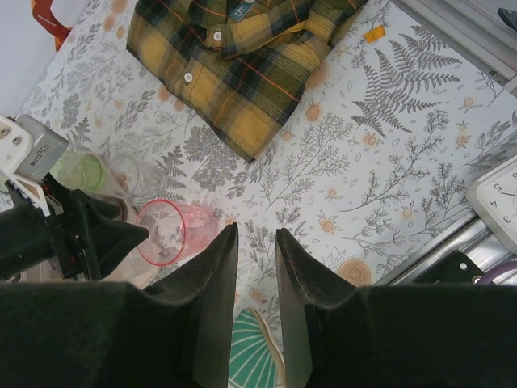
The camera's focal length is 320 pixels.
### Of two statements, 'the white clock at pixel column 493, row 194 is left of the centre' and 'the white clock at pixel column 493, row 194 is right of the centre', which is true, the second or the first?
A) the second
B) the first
A

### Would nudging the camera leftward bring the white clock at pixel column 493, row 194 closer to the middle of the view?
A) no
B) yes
A

